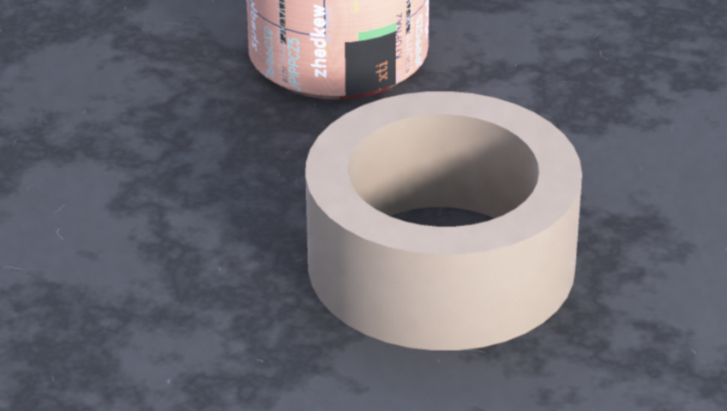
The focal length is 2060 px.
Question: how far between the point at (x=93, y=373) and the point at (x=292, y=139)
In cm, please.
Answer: 17.2

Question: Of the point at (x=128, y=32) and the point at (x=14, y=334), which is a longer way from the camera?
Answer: point at (x=128, y=32)

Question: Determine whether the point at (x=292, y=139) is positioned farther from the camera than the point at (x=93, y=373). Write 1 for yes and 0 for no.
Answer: 1

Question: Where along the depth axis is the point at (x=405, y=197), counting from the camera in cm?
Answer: 87.0

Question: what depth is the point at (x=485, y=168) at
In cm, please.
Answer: 85.8

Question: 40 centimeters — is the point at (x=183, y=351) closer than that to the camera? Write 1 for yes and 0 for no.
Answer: 0

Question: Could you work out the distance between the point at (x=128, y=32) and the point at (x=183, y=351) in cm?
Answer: 23.7

